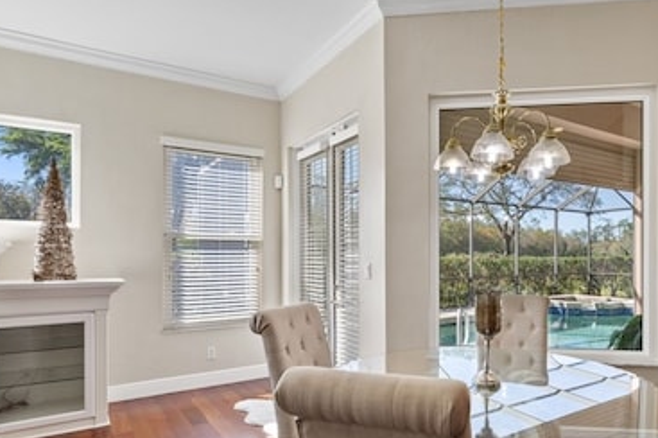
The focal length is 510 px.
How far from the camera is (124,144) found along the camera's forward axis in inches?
184

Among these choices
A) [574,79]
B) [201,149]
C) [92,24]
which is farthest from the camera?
[201,149]

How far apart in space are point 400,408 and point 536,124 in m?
2.65

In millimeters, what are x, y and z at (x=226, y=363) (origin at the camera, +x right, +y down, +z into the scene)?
(-923, 1370, 4970)

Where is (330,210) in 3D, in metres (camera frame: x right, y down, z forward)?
(0.04, -0.06, 4.40)

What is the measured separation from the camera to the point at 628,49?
285 centimetres

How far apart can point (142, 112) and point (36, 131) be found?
29.9 inches

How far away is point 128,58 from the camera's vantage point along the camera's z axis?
15.2 feet

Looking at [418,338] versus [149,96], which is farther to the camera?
[149,96]

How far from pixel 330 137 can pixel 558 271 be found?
7.14 feet

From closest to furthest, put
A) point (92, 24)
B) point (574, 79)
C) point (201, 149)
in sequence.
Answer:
point (574, 79) < point (92, 24) < point (201, 149)

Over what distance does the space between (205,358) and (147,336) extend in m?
0.53

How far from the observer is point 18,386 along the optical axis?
390cm

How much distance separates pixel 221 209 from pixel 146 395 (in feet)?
5.72

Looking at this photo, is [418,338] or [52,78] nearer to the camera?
[418,338]

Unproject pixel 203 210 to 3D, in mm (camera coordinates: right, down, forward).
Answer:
(-1095, -53, 4977)

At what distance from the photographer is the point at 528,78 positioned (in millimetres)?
3048

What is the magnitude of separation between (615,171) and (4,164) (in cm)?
437

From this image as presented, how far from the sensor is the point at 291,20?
151 inches

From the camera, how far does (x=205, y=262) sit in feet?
16.3

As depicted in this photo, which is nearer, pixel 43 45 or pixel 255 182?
pixel 43 45

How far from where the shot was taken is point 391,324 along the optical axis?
127 inches

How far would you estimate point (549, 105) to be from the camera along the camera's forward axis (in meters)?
3.07
